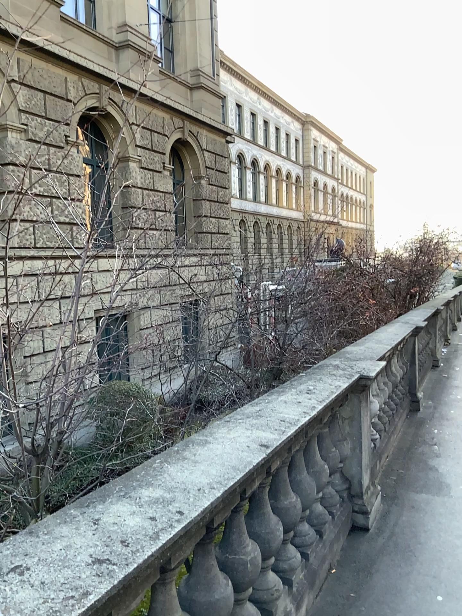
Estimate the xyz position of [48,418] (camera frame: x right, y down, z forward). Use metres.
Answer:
(-0.65, 0.42, 1.83)

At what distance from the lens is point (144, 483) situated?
1.48m

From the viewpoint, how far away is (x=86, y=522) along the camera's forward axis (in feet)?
4.14

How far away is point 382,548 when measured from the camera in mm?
3092

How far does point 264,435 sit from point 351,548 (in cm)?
163

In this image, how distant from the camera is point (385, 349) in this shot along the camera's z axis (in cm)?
386

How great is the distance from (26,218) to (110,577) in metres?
1.05

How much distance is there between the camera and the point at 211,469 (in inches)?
63.0

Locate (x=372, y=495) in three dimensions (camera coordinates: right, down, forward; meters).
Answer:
(1.04, 1.42, 3.72)

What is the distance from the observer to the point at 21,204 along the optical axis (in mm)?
1729

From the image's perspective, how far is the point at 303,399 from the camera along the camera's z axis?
249cm

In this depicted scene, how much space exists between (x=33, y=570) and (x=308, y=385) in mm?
1874

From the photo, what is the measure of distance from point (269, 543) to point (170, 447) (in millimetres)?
733

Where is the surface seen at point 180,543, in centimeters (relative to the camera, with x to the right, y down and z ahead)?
(-13, 62, 130)

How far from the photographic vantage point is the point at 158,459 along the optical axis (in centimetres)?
169

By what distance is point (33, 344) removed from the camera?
6.37 feet

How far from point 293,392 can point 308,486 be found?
57cm

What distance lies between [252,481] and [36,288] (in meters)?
1.03
